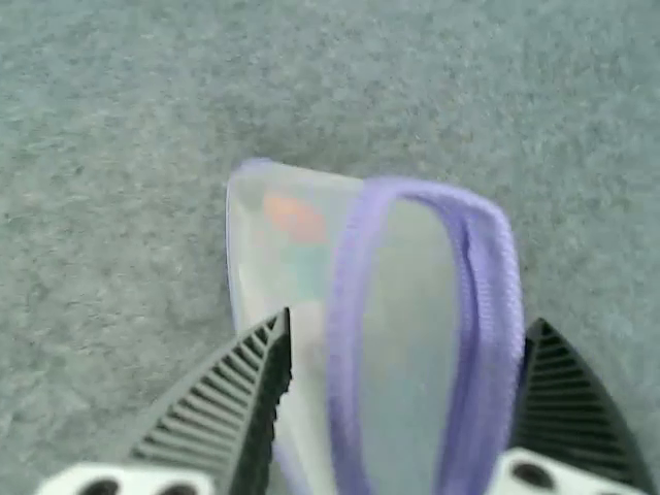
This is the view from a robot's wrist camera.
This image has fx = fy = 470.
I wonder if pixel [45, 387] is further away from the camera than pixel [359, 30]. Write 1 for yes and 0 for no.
0
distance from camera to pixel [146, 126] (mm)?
It's roughly 275mm from the lens.
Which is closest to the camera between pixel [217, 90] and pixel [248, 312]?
Should be pixel [248, 312].
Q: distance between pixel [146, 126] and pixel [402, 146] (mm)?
About 160mm apart.
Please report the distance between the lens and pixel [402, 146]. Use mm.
About 311mm from the camera.
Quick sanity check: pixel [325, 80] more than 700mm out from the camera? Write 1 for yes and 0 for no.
0
